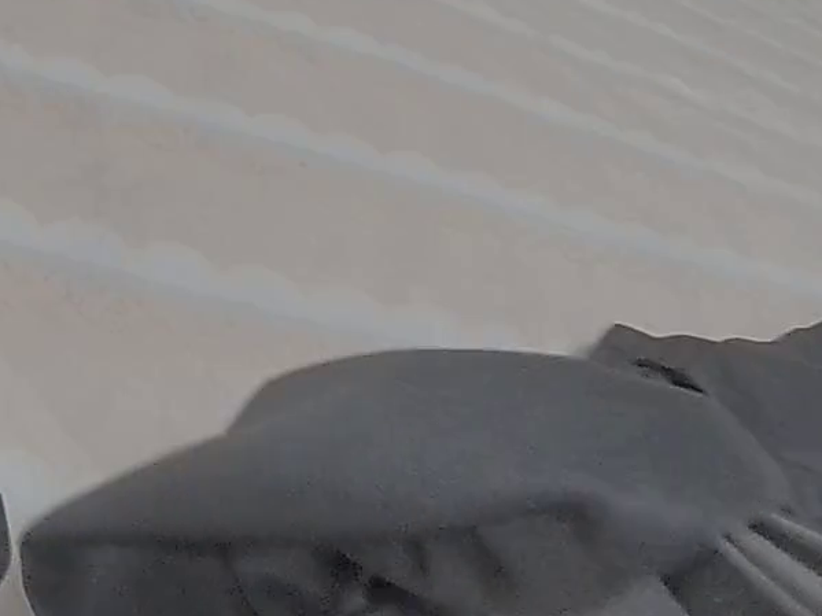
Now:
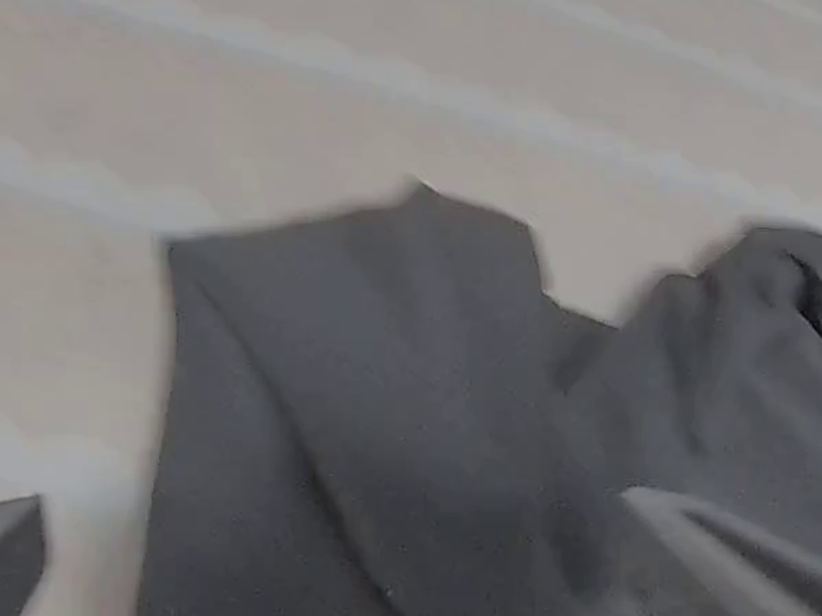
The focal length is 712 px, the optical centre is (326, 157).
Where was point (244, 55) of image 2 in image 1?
[263, 326]
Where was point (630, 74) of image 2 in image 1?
[630, 289]
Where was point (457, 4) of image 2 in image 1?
[463, 233]
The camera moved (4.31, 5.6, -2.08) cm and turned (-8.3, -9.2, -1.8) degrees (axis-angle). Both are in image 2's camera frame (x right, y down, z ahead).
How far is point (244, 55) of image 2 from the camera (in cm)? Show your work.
In image 1: (263, 326)
Lens distortion: small
With the camera's turn undone = (263, 326) rotated by (8.3, 9.2, 1.8) degrees = (374, 219)
Parallax in y = 219 − 55 = 164 px
Pixels from centre = 219 − 157 = 62 px
Depth = (focal length × move down − pixels from centre × move ahead) / parallax = (712 × 5.6 − 62 × (-2.08)) / 164 = (3987.2 − (-128.96)) / 164 = 4116.16 / 164 = 25.1 cm
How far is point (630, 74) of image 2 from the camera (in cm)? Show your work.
In image 1: (630, 289)
Lens distortion: too large to triangulate
Depth ≈ 28.8 cm
